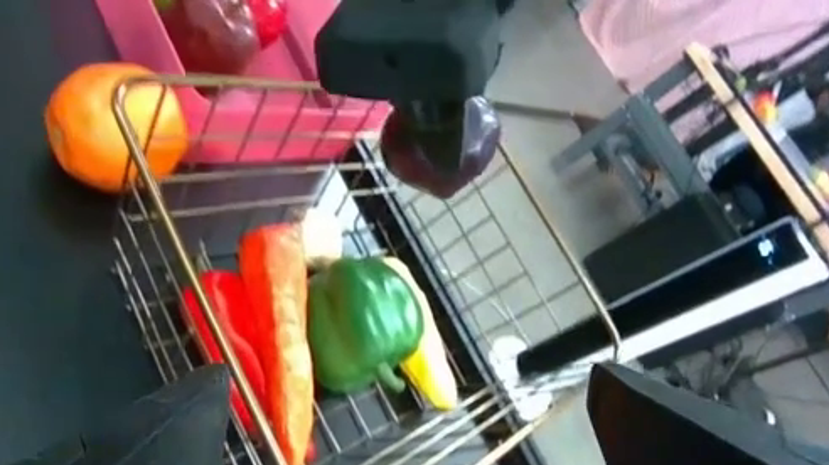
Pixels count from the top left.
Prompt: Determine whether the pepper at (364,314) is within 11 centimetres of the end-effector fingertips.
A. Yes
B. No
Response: B

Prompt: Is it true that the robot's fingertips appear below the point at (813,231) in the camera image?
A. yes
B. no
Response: A

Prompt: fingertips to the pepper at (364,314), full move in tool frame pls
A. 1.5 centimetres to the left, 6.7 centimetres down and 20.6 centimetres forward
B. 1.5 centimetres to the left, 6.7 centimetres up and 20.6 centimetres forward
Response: A

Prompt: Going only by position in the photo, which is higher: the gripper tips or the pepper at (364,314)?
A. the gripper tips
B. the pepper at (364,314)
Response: B

